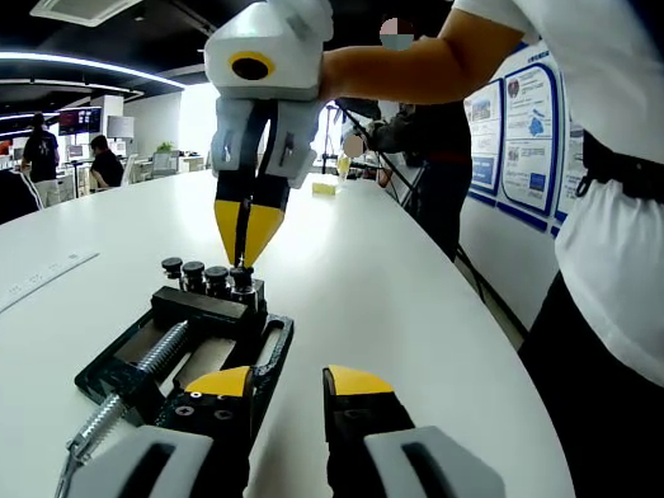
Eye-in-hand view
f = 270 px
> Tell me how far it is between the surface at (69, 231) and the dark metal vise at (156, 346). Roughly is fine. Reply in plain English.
Around 50 centimetres, point to point.
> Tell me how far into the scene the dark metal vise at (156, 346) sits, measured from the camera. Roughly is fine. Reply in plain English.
It's about 13 centimetres away.
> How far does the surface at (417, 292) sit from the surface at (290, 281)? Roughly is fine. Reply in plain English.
Close to 16 centimetres.
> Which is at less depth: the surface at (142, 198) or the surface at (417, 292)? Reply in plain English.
Looks like the surface at (417, 292).
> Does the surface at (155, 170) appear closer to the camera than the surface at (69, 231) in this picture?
No.
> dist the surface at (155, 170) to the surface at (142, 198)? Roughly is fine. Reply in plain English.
My estimate is 304 centimetres.
